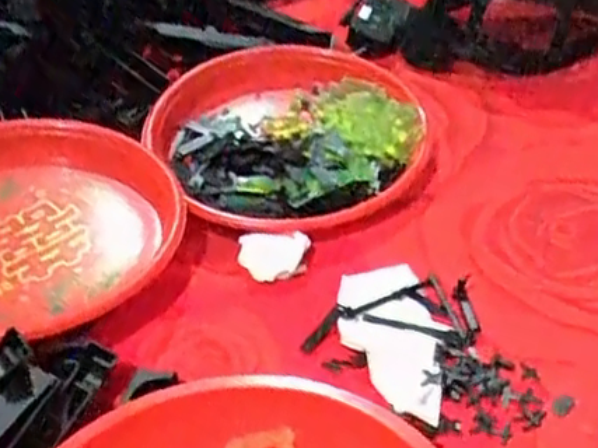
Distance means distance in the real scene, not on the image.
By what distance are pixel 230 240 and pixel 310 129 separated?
15.5 centimetres

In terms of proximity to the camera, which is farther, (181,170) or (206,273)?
(181,170)

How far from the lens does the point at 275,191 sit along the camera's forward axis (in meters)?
0.707

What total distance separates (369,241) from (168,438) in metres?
0.259

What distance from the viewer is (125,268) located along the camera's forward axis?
2.157 ft

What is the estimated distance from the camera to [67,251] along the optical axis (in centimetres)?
66.6

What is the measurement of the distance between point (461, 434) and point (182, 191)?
0.321 meters

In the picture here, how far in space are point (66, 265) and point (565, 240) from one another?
0.401m

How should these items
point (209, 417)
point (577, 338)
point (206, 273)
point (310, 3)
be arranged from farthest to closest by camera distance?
point (310, 3) > point (206, 273) > point (577, 338) > point (209, 417)

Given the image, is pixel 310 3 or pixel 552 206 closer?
pixel 552 206

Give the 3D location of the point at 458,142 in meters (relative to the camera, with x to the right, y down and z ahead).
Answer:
(0.146, -0.075, 0.757)

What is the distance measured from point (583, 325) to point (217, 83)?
16.71 inches

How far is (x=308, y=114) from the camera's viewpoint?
81.0 cm

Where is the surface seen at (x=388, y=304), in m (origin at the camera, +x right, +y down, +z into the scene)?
(0.067, 0.060, 0.610)

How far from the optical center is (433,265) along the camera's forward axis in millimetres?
648

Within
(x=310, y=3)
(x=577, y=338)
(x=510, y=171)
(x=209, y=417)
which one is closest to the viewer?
(x=209, y=417)

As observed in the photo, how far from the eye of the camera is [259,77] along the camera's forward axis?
83.5 cm

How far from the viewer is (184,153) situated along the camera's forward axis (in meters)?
0.772

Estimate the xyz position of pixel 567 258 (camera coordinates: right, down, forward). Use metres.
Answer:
(0.210, 0.027, 0.643)

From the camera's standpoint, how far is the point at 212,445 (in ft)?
1.584

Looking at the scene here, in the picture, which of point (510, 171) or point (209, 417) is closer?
point (209, 417)

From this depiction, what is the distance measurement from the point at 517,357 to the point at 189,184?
1.069 ft

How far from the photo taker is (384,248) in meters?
0.663
